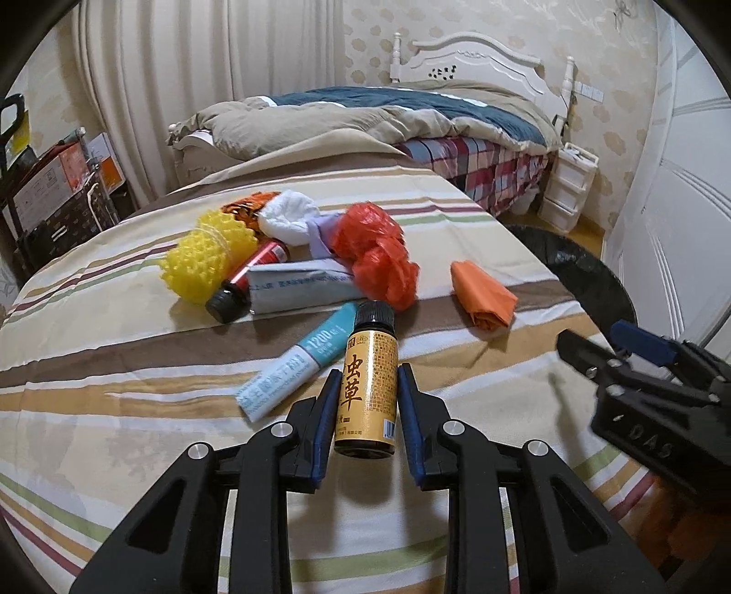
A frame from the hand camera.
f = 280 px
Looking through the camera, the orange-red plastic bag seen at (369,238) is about 16 centimetres away.
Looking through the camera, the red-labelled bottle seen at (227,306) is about 16 centimetres away.
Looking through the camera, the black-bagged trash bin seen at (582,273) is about 38 centimetres away.
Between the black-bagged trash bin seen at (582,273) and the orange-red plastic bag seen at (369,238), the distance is 43 centimetres.
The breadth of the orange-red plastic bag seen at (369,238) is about 4 centimetres.
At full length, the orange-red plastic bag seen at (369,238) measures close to 7 centimetres.
